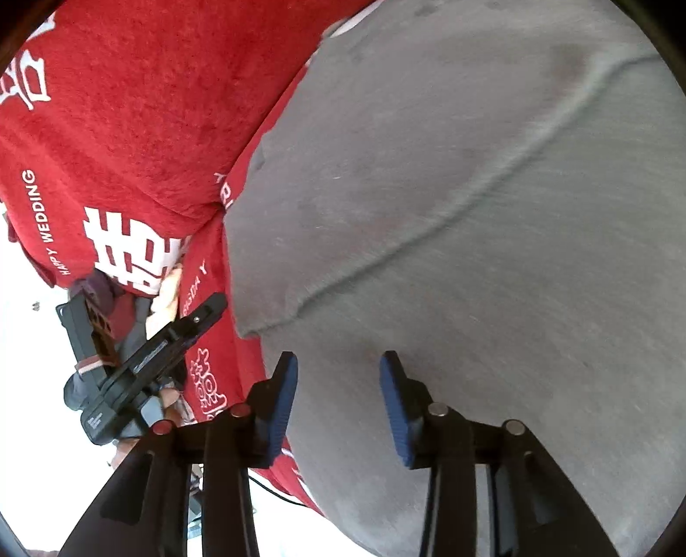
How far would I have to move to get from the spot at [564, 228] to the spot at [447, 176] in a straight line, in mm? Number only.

60

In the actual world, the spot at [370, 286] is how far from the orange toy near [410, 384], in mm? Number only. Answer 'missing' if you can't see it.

missing

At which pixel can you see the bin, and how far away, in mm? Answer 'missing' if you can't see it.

missing

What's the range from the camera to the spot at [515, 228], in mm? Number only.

97

